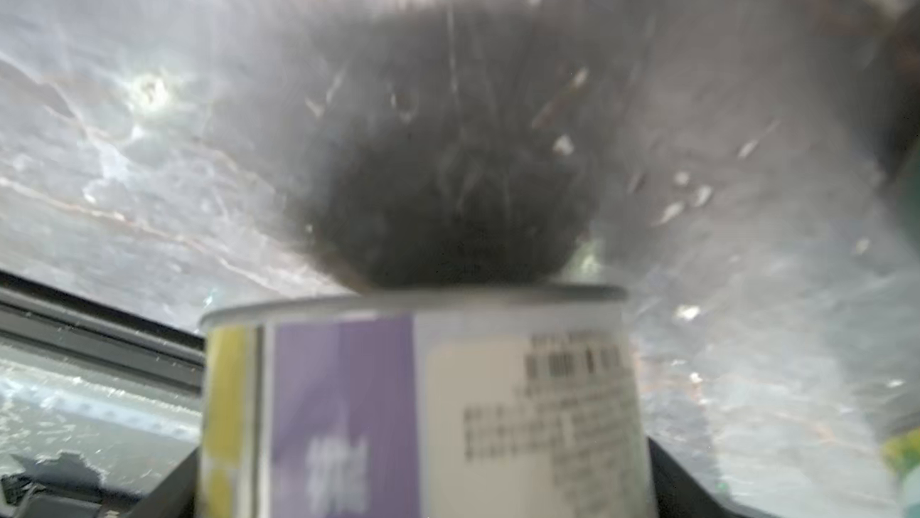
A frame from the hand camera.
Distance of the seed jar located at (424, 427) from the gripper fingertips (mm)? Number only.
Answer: 45
